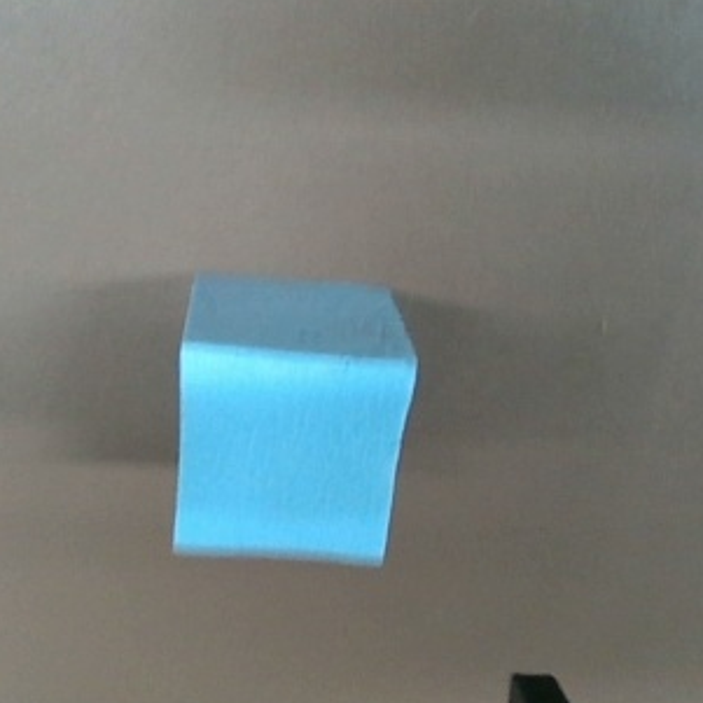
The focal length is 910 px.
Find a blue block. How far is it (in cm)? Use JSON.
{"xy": [295, 367], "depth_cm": 21.9}
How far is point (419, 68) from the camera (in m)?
0.249
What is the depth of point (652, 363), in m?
0.288
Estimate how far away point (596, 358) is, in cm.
28.7
